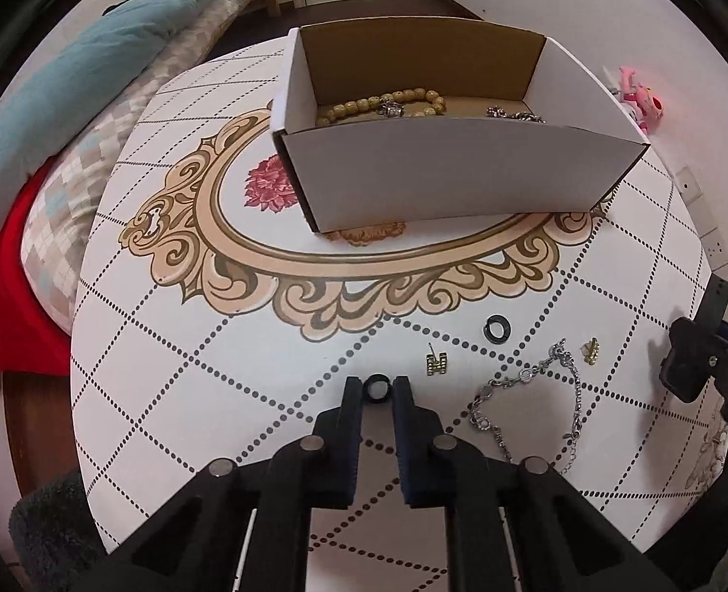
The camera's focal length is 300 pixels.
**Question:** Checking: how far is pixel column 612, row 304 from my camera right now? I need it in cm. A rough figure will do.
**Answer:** 13

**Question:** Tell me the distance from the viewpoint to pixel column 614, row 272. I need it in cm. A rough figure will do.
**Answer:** 14

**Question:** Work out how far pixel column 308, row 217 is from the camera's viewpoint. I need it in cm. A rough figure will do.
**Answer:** 14

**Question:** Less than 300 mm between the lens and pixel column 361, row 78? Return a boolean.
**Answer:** true

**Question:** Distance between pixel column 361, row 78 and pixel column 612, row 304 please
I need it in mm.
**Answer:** 221

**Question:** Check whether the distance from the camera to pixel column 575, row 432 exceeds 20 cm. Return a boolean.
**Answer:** false

